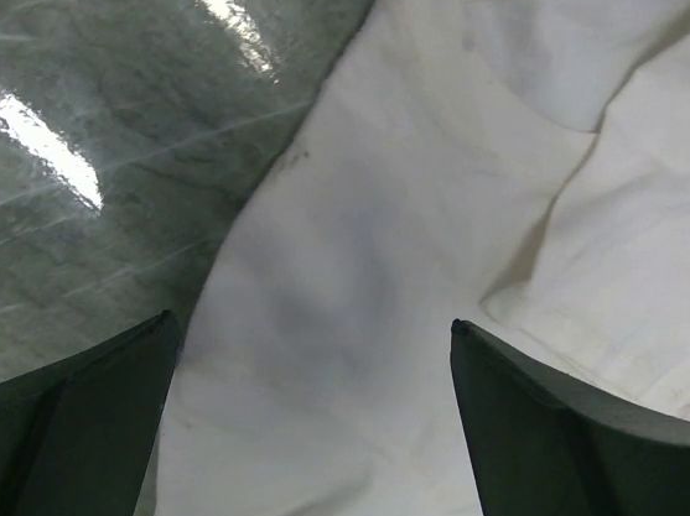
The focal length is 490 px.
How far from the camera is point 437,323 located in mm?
223

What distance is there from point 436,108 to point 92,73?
0.120 meters

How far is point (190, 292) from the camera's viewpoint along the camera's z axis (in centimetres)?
18.5

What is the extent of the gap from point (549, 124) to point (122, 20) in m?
0.163

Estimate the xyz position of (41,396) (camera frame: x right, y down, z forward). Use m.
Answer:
(-0.053, 0.024, 0.082)

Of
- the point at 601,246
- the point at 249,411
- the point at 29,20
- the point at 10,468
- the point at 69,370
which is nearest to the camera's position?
the point at 10,468

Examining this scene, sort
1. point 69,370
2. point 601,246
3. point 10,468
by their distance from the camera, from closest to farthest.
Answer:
point 10,468
point 69,370
point 601,246

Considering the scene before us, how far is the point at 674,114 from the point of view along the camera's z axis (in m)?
0.218

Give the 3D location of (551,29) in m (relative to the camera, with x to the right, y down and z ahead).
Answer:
(0.079, -0.088, 0.188)

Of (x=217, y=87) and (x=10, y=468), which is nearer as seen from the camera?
(x=10, y=468)

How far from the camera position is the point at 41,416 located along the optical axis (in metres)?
0.079

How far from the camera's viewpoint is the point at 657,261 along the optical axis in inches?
9.74

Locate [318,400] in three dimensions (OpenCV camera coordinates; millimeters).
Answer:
(-12, 65, 220)

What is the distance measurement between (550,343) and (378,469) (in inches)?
4.30

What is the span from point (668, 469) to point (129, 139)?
16.5cm

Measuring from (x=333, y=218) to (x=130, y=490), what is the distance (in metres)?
0.116

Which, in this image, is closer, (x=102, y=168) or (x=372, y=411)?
(x=102, y=168)

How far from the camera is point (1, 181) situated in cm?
15.4

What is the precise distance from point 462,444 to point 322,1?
0.720 ft

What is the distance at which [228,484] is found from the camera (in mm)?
224

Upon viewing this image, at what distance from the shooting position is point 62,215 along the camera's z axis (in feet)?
0.535

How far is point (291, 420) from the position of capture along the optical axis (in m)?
0.220
